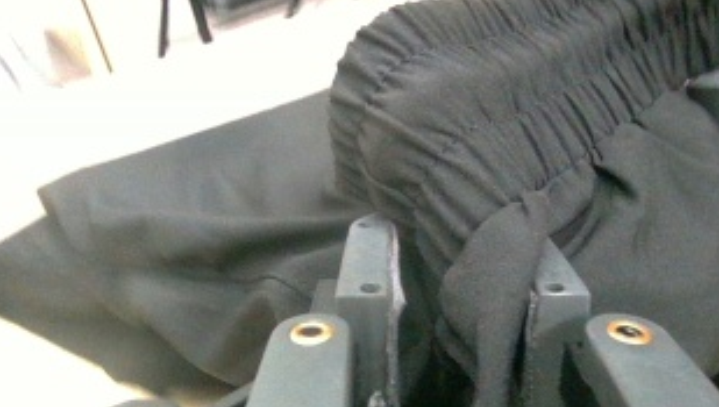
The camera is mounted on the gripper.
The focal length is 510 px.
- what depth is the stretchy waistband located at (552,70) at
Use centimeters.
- 12.6 cm or so.
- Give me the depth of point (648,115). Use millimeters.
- It's 140 mm away.
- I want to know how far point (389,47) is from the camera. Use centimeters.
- Around 12.0 cm.
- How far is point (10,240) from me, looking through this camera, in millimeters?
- Point (10,240) sits about 245 mm away.
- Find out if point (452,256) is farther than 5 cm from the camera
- Yes
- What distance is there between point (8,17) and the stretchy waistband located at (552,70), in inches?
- It comes to 57.4 in.
